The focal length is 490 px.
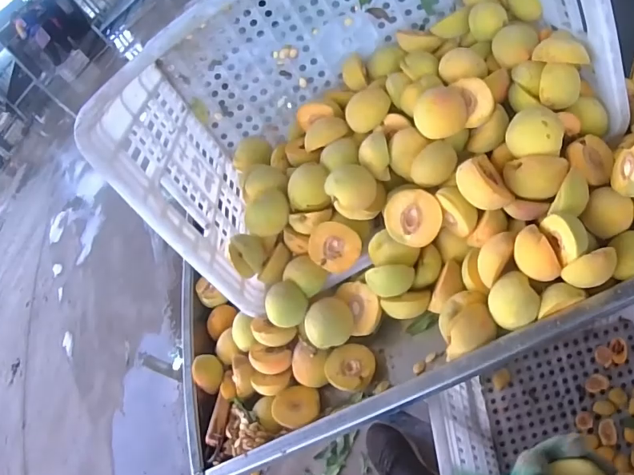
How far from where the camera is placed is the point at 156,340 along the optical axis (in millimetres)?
1535

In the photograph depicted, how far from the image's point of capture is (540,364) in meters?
0.812

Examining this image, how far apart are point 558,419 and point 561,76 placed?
0.584 meters

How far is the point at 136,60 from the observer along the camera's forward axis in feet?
1.346

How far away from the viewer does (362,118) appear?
0.610 meters

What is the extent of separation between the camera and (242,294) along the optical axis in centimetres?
60.2

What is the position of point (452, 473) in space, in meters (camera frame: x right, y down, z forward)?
(0.167, 0.307, 0.571)

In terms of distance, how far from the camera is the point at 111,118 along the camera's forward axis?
0.498 meters

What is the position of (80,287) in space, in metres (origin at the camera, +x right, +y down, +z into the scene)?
(-1.146, 0.167, 2.147)

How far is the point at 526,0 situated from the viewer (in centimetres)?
58.0

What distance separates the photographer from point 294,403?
56.8 cm

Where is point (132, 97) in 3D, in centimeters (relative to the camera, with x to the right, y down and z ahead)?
(-23.8, -17.8, 56.8)

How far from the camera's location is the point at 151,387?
4.792ft
